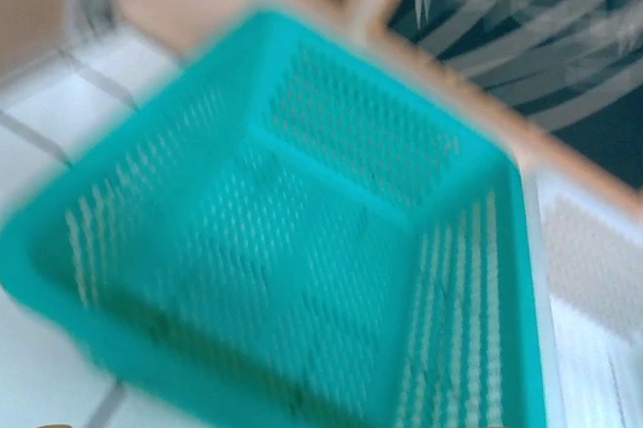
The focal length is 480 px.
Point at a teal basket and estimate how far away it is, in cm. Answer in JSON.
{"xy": [288, 253], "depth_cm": 38.0}
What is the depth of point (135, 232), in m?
0.299
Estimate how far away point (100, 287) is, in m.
0.276
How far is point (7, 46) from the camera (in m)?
0.432
